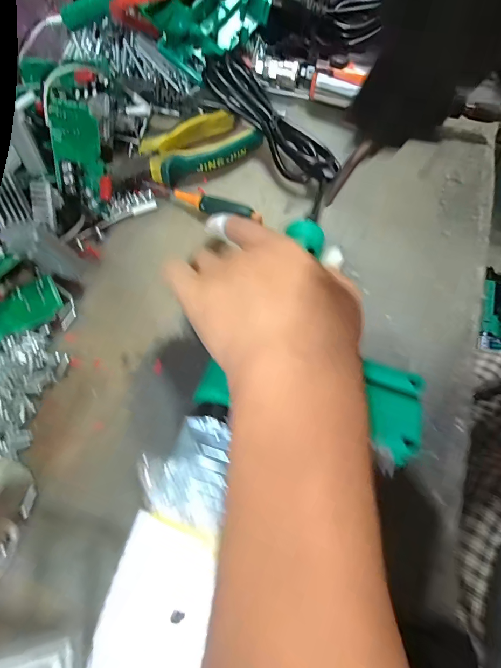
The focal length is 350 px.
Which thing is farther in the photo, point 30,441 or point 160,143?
point 160,143

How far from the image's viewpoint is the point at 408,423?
0.578 feet

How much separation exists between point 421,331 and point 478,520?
0.148m

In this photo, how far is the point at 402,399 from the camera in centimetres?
18.1

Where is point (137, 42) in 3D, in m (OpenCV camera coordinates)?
(-0.114, -0.293, 0.350)

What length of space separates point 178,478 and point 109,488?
52 millimetres

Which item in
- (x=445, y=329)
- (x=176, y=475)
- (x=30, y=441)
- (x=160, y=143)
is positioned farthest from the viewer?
(x=160, y=143)

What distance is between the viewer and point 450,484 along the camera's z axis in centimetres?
20.7

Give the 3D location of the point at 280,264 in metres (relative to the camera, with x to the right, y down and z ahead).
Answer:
(0.016, -0.036, 0.181)

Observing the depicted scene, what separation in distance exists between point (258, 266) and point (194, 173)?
0.178 metres

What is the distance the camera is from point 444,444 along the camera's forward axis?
0.714 ft

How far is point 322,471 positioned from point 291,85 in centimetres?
39.6

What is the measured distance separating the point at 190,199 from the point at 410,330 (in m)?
0.204

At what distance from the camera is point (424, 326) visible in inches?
10.01

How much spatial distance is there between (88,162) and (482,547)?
0.411 meters

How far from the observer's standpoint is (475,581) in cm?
23.9

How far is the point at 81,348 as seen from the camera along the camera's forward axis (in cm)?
23.7

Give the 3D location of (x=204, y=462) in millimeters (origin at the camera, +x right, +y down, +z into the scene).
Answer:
(-23, 65, 176)

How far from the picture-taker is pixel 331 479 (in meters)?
0.119

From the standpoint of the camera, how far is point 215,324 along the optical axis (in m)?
0.166

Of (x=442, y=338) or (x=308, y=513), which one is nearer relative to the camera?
(x=308, y=513)

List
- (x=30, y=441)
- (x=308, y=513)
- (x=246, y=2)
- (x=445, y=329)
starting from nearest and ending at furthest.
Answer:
(x=308, y=513), (x=30, y=441), (x=445, y=329), (x=246, y=2)

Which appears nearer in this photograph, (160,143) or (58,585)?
(58,585)
